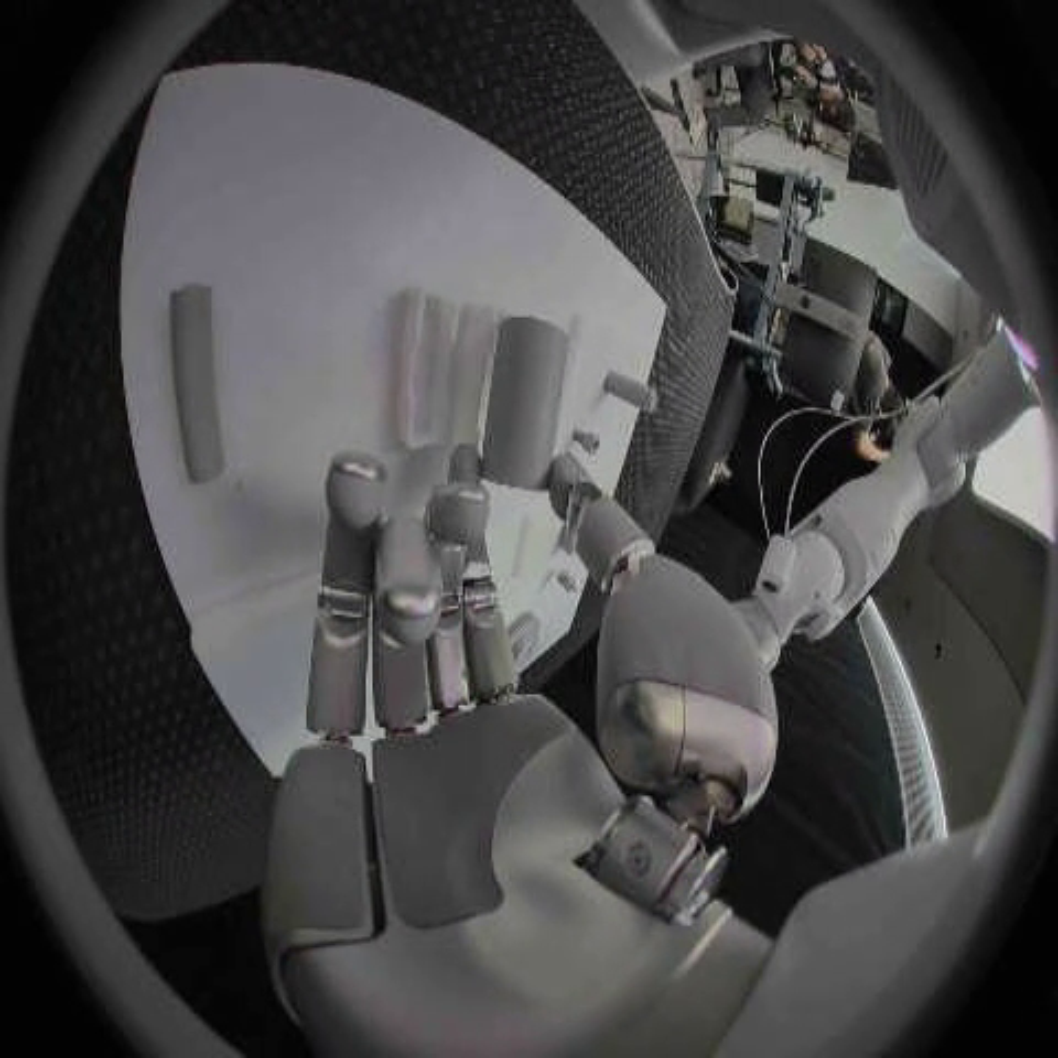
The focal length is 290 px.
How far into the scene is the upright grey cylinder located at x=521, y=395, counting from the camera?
11.7 centimeters
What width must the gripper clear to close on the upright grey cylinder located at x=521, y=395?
3.0 centimeters
